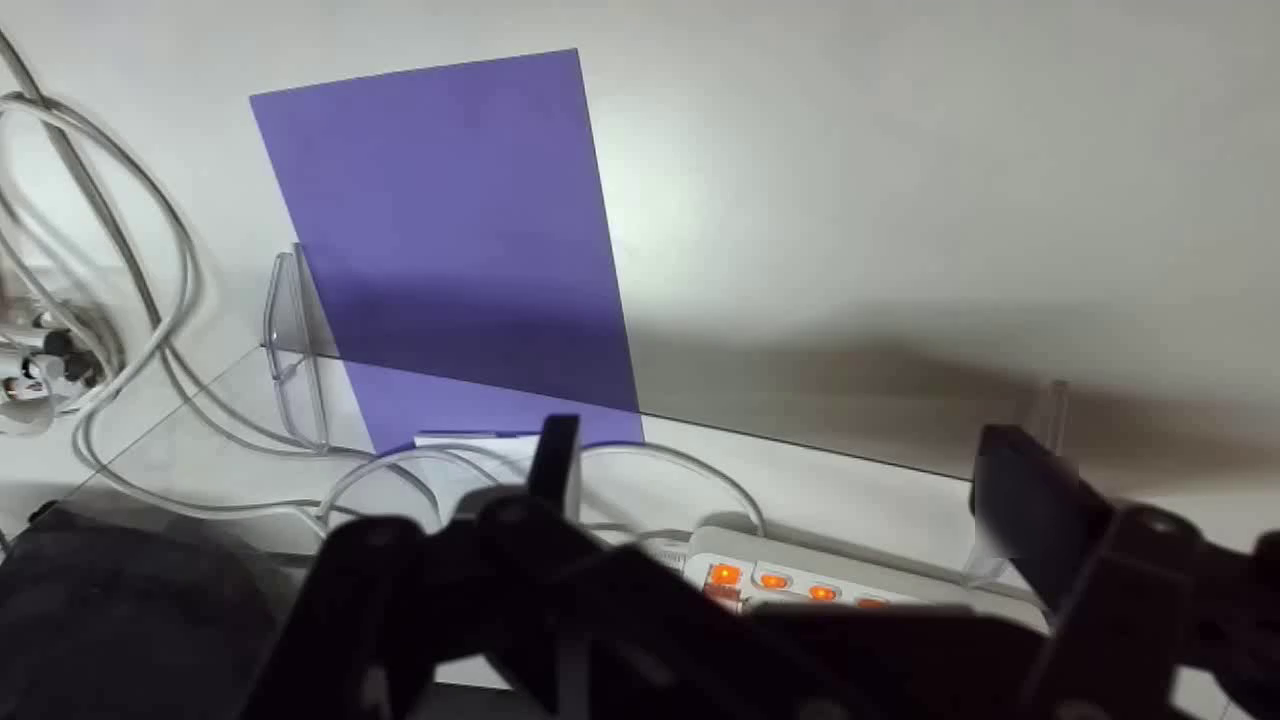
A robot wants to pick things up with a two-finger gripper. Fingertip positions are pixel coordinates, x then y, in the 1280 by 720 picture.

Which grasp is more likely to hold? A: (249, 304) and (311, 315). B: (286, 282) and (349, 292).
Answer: A

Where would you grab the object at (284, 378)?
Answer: [[255, 346], [317, 353]]

